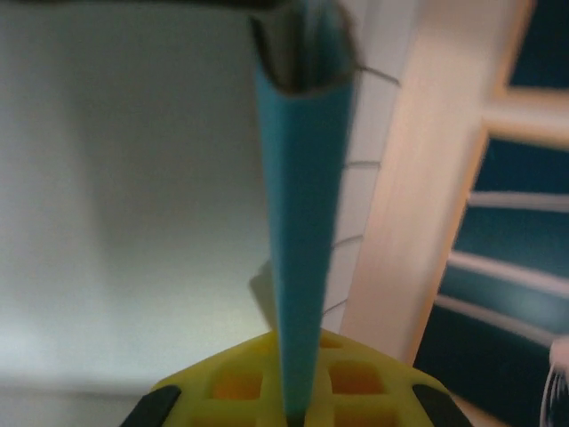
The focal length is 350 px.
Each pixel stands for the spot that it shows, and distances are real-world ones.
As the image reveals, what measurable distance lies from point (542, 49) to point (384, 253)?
0.890ft

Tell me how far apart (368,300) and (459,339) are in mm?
120

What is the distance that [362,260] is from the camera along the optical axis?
48.3 centimetres

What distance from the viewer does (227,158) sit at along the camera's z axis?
0.263 meters

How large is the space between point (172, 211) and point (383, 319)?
34.3 cm

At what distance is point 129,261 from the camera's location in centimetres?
22.8

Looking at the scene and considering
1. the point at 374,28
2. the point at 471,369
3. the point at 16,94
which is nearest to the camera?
the point at 16,94

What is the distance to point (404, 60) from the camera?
1.351 ft

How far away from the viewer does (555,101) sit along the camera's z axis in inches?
13.04

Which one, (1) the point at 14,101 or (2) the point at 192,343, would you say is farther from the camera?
(2) the point at 192,343

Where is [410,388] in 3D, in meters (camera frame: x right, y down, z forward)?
(0.022, 0.030, 0.061)

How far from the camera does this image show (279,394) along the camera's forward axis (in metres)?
0.060

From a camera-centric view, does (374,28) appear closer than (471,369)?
Yes

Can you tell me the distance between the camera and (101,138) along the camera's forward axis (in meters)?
0.192

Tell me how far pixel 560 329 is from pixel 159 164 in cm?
40.4

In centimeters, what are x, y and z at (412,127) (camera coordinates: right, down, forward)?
(15.5, -10.7, 42.0)

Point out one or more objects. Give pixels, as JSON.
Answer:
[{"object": "teal wall", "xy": [298, 222]}]

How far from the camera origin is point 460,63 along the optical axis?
0.379 meters
